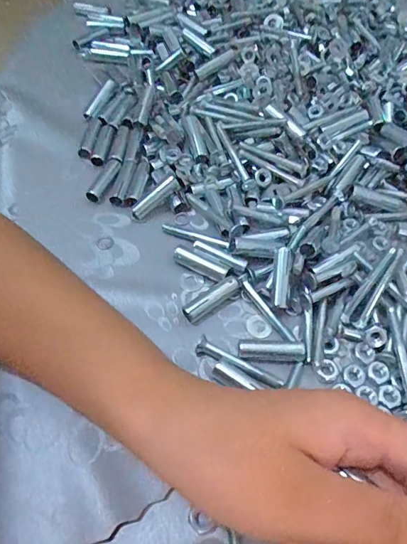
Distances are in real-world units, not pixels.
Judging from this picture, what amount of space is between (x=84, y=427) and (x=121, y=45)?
36.8cm

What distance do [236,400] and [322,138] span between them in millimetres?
245

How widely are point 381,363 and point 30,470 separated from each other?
0.674 feet

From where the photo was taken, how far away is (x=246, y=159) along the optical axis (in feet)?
1.119

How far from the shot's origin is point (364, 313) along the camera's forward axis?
280mm

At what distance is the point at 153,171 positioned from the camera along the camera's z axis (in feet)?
1.130

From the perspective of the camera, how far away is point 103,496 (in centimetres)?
22.6

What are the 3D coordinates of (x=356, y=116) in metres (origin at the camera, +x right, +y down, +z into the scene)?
(0.125, -0.126, 0.358)

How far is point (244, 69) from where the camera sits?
15.07 inches

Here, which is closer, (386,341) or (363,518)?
(363,518)

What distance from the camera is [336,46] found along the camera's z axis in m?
0.401

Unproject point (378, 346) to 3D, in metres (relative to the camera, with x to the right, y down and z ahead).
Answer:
(0.107, 0.045, 0.270)

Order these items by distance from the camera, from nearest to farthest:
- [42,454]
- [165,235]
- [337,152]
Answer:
[42,454] < [165,235] < [337,152]

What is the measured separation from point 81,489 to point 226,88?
0.315m

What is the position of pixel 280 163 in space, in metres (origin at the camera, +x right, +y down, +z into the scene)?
(0.059, -0.083, 0.339)

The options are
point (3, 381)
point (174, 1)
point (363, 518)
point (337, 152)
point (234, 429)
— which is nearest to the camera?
point (363, 518)

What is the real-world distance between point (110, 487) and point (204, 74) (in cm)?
32.6

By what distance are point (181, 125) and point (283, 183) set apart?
0.309 feet

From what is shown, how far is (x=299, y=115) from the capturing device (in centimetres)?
36.7

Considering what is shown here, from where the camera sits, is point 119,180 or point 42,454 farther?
point 119,180

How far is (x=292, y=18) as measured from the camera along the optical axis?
0.417m

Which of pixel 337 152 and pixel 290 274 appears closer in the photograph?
pixel 290 274

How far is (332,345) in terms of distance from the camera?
27.4 cm
